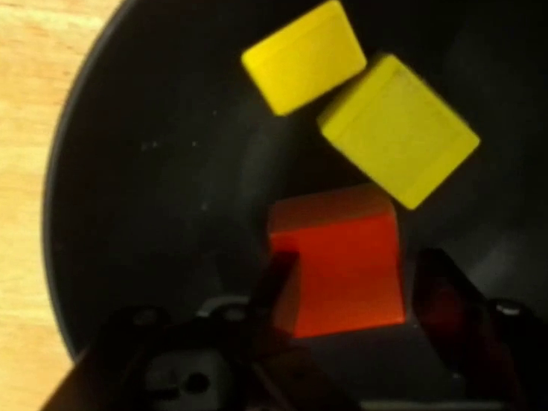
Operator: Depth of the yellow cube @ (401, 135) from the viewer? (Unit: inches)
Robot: 5.7 inches.
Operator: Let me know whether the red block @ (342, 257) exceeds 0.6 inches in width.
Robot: Yes.
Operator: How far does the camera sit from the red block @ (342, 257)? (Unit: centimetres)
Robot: 15.3 centimetres.
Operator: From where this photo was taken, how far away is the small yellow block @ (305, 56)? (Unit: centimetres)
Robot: 13.5 centimetres.
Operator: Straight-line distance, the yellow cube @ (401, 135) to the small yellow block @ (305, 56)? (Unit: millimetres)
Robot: 33 millimetres.
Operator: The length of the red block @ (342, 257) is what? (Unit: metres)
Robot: 0.041 metres.
